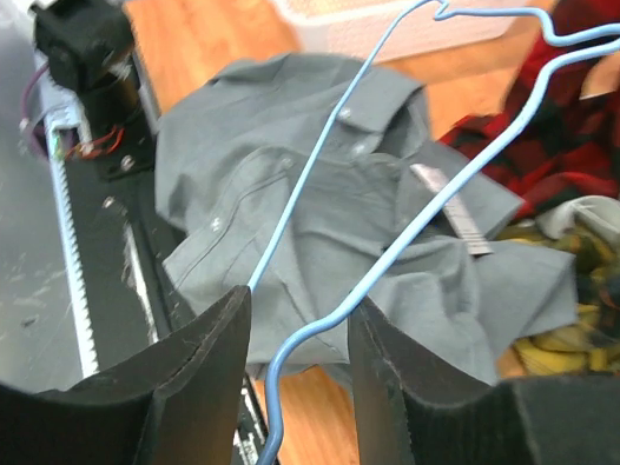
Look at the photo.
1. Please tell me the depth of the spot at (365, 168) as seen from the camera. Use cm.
32.2 cm
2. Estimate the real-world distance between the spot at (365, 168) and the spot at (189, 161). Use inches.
8.0 in
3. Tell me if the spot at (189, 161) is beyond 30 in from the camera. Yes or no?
No
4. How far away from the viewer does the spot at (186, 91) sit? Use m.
0.590 m
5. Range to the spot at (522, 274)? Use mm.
360 mm
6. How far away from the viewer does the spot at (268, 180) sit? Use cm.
34.8 cm
